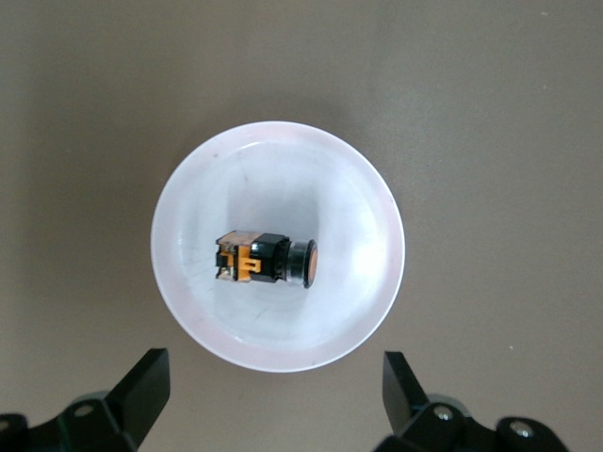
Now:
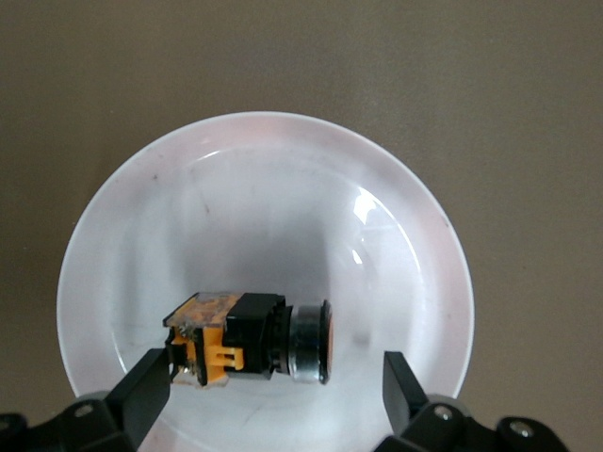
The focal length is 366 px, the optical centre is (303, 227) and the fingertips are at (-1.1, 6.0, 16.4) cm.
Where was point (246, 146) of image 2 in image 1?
[274, 141]
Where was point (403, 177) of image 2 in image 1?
[369, 170]
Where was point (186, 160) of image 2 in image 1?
[236, 147]
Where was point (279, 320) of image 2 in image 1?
[283, 247]
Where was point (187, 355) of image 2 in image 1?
[228, 263]
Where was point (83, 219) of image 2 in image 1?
[171, 178]
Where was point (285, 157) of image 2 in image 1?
[297, 150]
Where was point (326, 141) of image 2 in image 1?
[324, 143]
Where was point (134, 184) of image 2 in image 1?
[203, 158]
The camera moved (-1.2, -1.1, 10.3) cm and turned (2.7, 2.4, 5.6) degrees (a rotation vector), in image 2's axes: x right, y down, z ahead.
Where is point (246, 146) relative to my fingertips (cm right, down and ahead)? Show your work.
Same point in image 1: (274, 141)
Lens distortion: small, but the parallax is too slight for a reliable depth
Depth ≈ 16.7 cm
Right of the camera = (x - centre x) * depth / focal length = (246 - 303) * 16.7 / 366 = -2.6 cm
Down from the camera = (y - centre y) * depth / focal length = (146 - 227) * 16.7 / 366 = -3.7 cm
Offset = (right, down, depth) - fingertips = (-2.6, -3.7, 16.7) - (-1.1, 6.0, 16.4) = (-1.5, -9.7, 0.3) cm
Between the fingers? no
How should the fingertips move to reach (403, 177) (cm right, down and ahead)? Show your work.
Same point in image 1: (369, 170)
Lens distortion: small
Without the rotation = (369, 170) rotated by (-2.7, -2.4, -5.6) degrees = (348, 182)
Shift in x = 348 - 403 = -55 px
Pixels from centre = 348 - 303 = 45 px
Depth = (focal length * move right - pixels from centre * move ahead) / shift = (366 * (-1.2) - 45 * 10.3) / (-55) = (-439.2 - 463.5) / (-55) = -902.7 / (-55) = 16.4 cm
Right of the camera = (x - centre x) * depth / focal length = (403 - 303) * 16.4 / 366 = 4.5 cm
Down from the camera = (y - centre y) * depth / focal length = (177 - 227) * 16.4 / 366 = -2.2 cm
Offset = (right, down, depth) - fingertips = (4.5, -2.2, 16.4) - (-1.1, 6.0, 16.4) = (5.6, -8.2, 0.0) cm
Between the fingers? no
